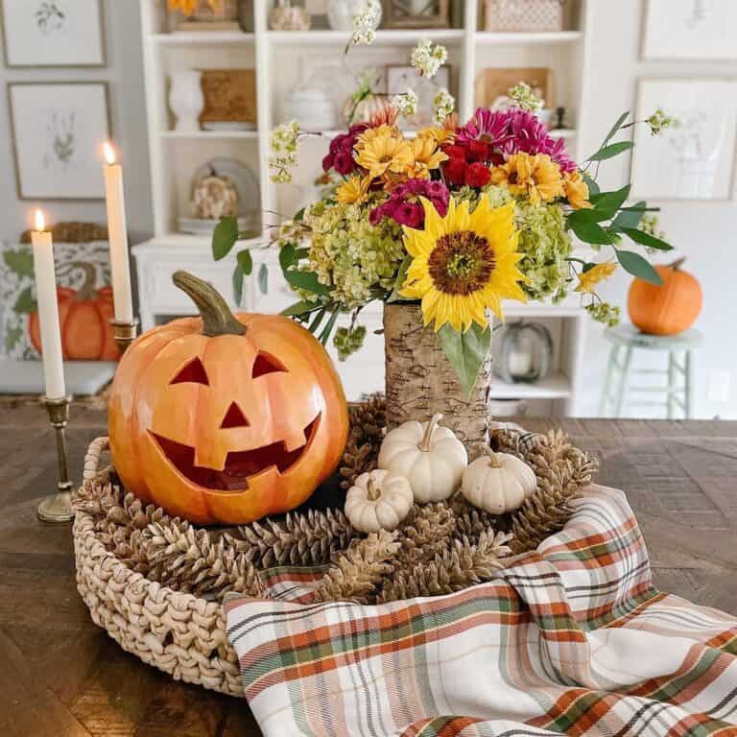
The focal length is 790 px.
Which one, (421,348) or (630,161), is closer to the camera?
(421,348)

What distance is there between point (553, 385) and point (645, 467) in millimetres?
1899

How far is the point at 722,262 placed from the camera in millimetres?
3135

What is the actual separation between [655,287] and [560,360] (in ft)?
1.95

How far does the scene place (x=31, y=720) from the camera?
616 mm

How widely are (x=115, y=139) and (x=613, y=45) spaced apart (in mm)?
1946

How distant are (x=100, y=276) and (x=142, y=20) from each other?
0.94m

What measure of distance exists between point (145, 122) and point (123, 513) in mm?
2681

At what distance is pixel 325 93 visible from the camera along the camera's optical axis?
2963mm

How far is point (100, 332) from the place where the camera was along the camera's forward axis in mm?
2992

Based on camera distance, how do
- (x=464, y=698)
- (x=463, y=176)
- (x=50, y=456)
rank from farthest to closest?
(x=50, y=456), (x=463, y=176), (x=464, y=698)

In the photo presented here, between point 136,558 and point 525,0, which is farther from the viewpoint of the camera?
point 525,0

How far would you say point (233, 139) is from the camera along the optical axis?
3.08 meters

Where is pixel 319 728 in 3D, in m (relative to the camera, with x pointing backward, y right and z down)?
(-0.57, -0.04, 0.26)

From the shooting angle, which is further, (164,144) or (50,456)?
(164,144)

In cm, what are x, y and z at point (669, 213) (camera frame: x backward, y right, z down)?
(-310, 118, -61)

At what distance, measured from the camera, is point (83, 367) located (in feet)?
9.46

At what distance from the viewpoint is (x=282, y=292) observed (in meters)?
2.81

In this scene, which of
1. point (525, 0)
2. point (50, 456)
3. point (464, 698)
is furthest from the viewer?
point (525, 0)

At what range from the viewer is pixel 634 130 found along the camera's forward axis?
2967 mm

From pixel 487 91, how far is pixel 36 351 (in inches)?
77.5

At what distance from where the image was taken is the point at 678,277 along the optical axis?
2.70 metres

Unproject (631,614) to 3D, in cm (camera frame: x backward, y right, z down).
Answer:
(-73, 24, 23)
